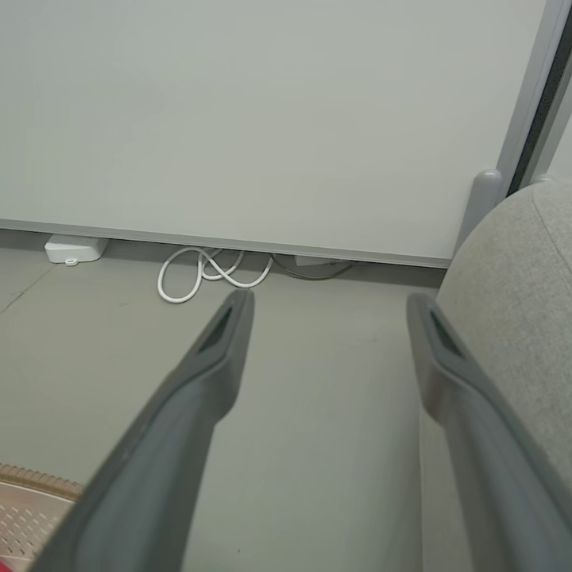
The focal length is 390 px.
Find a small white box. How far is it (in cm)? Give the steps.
Pixel: (70, 249)
Edge pixels: (45, 248), (101, 253)
Span in the image = √((101 − 45)² + (253 − 248)²) = 56 px
Real span ≈ 9.8 cm
Distance from the camera = focal length × real span / span in the image = 390 × 9.8 / 56 = 68.3 cm
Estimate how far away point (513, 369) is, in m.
0.202
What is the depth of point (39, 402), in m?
0.498
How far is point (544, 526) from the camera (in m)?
0.054
